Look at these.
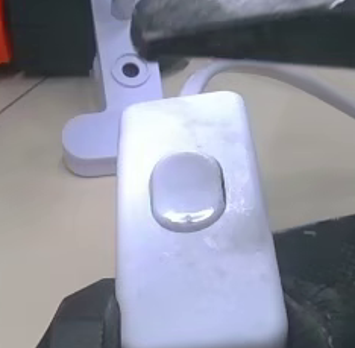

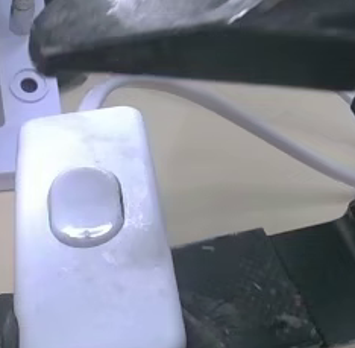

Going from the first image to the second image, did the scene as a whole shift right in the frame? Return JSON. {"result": "no"}
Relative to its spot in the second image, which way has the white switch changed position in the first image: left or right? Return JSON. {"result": "right"}
